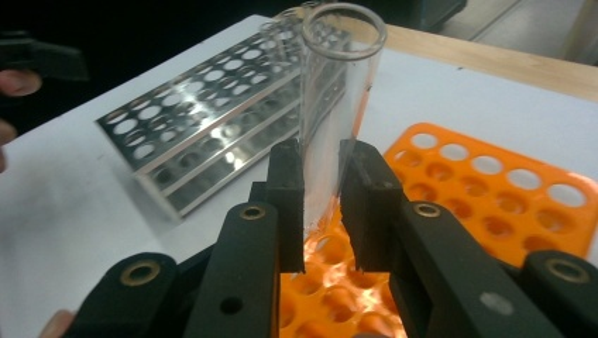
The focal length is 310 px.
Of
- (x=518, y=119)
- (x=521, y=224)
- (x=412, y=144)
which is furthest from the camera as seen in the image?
(x=518, y=119)

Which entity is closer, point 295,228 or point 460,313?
point 460,313

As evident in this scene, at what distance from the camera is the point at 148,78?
47.3 centimetres

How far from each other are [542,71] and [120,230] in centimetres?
49.6

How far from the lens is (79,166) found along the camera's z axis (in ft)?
1.160

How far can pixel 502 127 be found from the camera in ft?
0.945

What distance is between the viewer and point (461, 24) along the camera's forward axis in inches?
72.03

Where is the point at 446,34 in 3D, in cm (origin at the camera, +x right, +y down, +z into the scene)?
(86.4, -78.6, 178.0)

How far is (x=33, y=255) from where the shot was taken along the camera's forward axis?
278 millimetres

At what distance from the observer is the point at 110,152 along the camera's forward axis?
0.363 metres

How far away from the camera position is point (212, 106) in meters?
0.262

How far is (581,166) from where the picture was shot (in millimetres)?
246

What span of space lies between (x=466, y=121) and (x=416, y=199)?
0.153 meters

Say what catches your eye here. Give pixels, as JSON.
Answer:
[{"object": "clear glass test tube", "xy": [332, 106]}]

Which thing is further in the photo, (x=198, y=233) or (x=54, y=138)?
(x=54, y=138)

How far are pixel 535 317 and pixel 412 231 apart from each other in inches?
1.03

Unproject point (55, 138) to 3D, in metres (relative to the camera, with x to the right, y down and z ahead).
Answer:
(-0.320, -0.040, 0.401)

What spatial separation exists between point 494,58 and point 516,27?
5.831 ft
